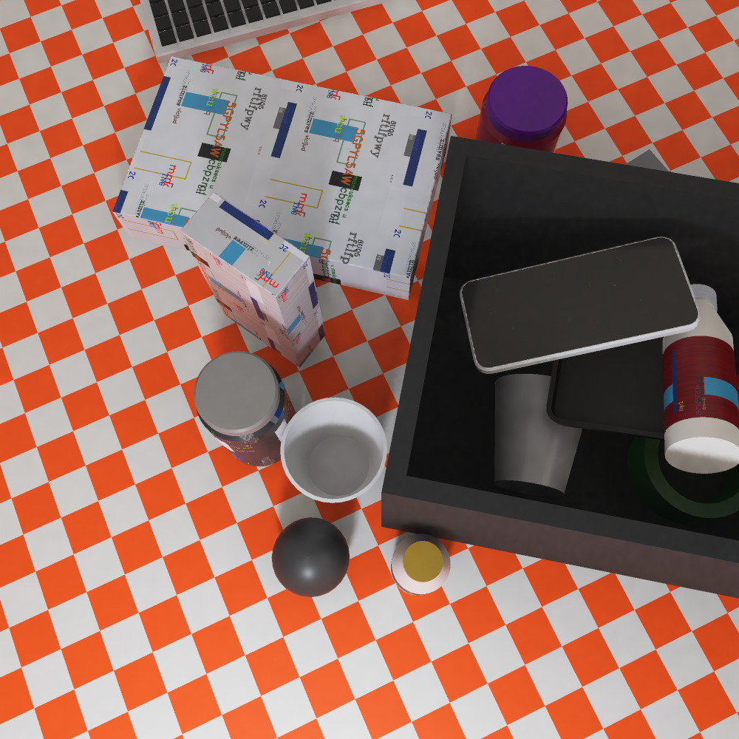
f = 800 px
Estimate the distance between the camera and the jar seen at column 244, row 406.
599 mm
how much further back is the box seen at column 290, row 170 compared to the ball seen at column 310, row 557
113 mm
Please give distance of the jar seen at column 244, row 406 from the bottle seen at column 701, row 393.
322 mm
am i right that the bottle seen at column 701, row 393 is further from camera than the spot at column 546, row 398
No
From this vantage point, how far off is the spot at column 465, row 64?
846 mm
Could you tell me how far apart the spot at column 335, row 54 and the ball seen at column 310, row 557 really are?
533 mm
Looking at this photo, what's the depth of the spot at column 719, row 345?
547 mm
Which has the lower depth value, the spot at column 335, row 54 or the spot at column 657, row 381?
The spot at column 657, row 381
